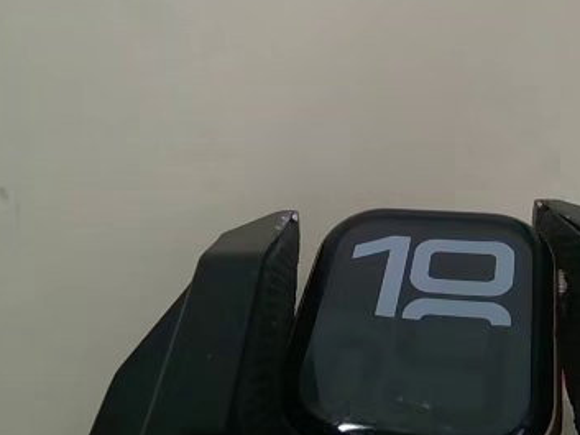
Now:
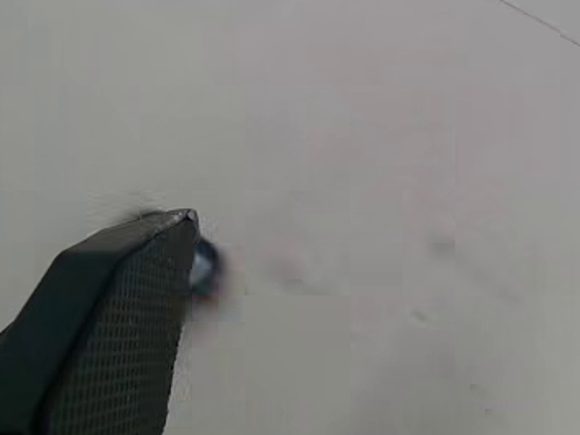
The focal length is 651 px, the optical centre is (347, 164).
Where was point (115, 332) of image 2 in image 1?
on the gripper
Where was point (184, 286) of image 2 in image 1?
on the gripper
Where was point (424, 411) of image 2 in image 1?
out of view
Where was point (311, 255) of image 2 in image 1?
out of view
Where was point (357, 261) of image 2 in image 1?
out of view
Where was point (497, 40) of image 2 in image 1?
out of view
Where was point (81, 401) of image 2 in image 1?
on the gripper
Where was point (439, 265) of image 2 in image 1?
out of view
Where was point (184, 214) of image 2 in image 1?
on the gripper
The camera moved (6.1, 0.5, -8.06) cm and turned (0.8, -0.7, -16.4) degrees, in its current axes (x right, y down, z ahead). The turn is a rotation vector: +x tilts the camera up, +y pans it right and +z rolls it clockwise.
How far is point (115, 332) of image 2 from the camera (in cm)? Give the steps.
Same point in image 1: it moves with the camera, so can't triangulate
Depth by eye ≈ 6.9 cm
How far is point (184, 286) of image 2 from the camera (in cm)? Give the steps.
Same point in image 1: it moves with the camera, so can't triangulate
Depth by eye ≈ 9.9 cm
